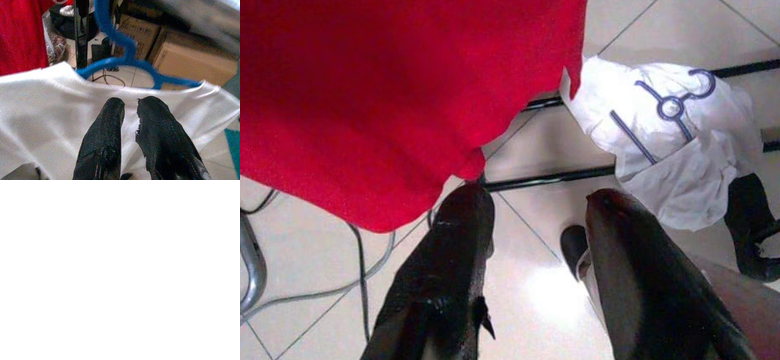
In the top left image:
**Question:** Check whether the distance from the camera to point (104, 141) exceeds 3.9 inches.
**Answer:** Nope

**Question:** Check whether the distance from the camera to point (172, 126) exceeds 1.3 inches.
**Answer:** Yep

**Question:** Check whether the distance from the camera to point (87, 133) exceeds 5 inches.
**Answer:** Nope

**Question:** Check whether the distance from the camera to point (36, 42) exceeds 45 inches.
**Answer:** Nope

